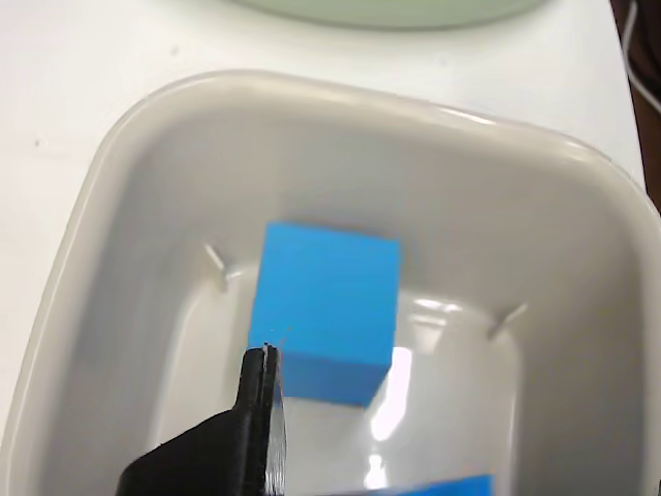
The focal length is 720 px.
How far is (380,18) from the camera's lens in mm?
395

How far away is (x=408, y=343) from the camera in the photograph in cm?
29.5

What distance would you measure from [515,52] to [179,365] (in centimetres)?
26.4

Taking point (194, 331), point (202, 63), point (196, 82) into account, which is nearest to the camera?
point (196, 82)

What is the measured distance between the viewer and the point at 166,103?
0.22 meters

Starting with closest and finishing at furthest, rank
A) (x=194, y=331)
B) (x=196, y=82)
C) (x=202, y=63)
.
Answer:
1. (x=196, y=82)
2. (x=194, y=331)
3. (x=202, y=63)

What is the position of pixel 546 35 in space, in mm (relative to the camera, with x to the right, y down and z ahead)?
(124, -135, 412)

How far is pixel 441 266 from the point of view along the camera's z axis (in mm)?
284

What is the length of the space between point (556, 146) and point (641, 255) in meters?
0.05

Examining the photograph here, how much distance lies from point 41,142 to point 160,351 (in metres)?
0.13

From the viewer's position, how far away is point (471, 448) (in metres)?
0.28

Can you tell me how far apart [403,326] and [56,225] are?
162 millimetres

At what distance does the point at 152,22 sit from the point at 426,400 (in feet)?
0.84

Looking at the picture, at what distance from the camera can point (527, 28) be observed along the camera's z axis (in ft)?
1.35

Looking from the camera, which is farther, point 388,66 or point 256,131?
point 388,66

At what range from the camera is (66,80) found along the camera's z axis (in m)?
0.34

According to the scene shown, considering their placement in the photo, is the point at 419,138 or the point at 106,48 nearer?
the point at 419,138

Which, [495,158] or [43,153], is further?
[43,153]

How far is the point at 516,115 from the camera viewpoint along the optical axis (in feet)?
1.22

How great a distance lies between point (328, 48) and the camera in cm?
37.8

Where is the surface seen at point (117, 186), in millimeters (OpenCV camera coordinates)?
(-72, -20, 210)

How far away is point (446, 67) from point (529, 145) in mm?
174

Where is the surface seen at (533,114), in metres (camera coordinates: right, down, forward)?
(0.101, -0.075, 0.373)
